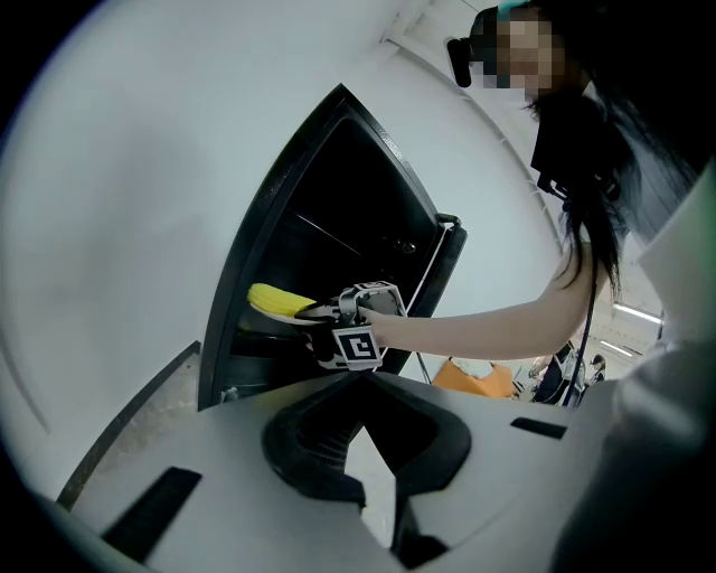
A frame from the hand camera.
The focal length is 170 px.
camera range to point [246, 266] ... 17.0 centimeters
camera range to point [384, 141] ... 21.3 centimeters
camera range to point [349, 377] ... 9.5 centimeters
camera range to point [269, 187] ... 15.5 centimeters
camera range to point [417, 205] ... 32.3 centimeters
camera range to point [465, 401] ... 6.1 centimeters
